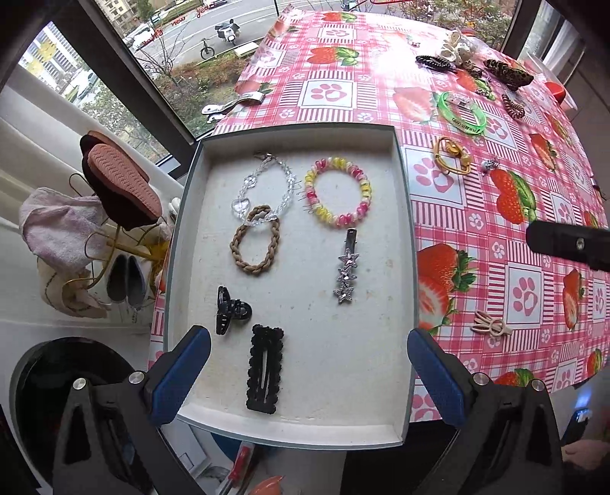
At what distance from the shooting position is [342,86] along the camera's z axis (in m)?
0.264

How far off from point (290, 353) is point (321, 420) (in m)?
0.072

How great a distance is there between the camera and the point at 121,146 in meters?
0.387

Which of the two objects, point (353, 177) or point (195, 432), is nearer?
point (353, 177)

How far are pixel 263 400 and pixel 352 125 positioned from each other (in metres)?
0.276

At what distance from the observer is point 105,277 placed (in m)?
0.517

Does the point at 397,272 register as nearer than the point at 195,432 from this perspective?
Yes

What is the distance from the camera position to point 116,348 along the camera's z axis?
54.9cm

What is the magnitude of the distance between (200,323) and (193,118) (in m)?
1.932

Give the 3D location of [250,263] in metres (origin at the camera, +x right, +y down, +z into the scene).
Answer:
(-0.053, 0.003, 0.216)

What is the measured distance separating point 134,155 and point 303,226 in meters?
0.561

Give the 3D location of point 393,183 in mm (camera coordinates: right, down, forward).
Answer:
(87, -78, 219)

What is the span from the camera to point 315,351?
19.3cm

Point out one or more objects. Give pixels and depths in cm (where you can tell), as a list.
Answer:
- black snap clip (265, 369): 19.0 cm
- pink-and-yellow bead bracelet (338, 192)
- star clip (346, 270): 20.1 cm
- washer (57, 381)
- grey tray (405, 229): 19.4 cm
- shoe rack (117, 243)

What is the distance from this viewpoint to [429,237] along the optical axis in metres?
0.208

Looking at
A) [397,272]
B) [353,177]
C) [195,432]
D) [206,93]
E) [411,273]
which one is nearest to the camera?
[411,273]

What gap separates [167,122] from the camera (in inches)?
21.08

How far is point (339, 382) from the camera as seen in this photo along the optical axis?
186 millimetres
